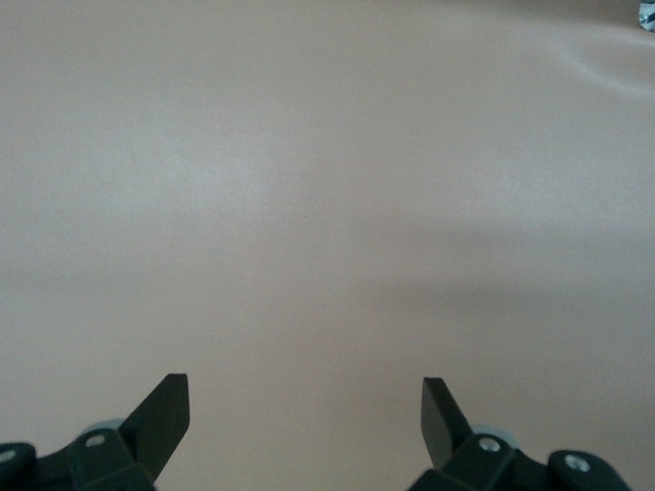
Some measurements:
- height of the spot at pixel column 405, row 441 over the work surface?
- 0.0 centimeters
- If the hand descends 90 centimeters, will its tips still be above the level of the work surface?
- No
